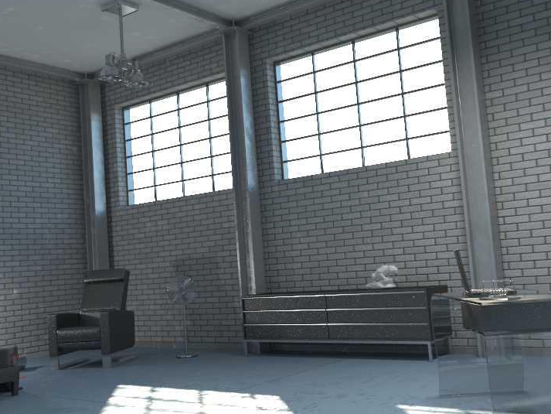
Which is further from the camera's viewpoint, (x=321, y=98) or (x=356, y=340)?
(x=321, y=98)

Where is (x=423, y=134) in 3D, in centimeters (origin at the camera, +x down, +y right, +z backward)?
(-77, 157, -735)

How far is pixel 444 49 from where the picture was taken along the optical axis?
277 inches

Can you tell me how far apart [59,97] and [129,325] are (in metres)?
3.73

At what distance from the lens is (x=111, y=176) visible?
9992 mm

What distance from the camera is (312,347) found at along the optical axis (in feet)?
25.8

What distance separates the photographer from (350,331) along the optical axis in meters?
6.98

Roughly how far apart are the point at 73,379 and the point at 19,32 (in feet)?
13.7

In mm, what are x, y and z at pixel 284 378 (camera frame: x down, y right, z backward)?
(1509, 80, -6073)

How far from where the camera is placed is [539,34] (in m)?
6.48

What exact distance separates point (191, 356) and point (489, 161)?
398 centimetres

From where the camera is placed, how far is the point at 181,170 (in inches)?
371

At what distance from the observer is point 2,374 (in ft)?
19.5

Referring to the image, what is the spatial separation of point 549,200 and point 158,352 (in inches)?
198

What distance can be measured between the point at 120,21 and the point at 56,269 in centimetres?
374

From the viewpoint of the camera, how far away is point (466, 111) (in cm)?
665

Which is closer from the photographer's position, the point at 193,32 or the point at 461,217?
the point at 461,217

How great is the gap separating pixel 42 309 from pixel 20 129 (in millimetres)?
2465

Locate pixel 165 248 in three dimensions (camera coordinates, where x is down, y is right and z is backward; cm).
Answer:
(57, -150, -929)

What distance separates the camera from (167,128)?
9621 millimetres

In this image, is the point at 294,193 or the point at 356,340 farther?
the point at 294,193

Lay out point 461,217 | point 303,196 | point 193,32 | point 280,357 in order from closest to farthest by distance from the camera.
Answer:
point 461,217, point 280,357, point 303,196, point 193,32

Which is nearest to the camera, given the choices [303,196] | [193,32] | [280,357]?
[280,357]
